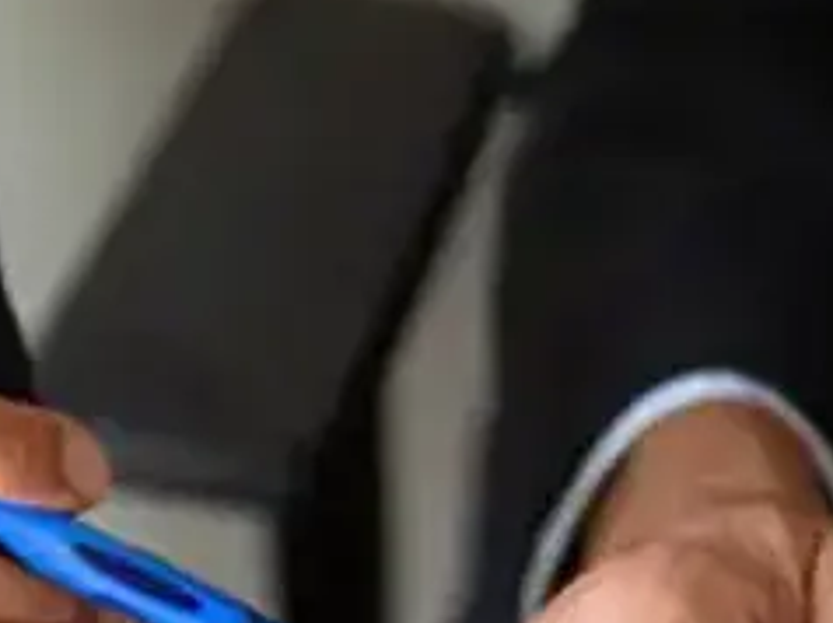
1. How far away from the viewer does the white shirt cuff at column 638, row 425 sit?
Approximately 110.2 centimeters.
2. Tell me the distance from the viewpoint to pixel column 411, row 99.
It's about 127.8 centimeters away.
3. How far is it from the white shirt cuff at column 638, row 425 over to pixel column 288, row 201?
Best guess: 14.2 centimeters.
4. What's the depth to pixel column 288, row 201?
It's 120.7 centimeters away.
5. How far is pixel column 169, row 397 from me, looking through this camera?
Pixel column 169, row 397 sits about 118.9 centimeters away.
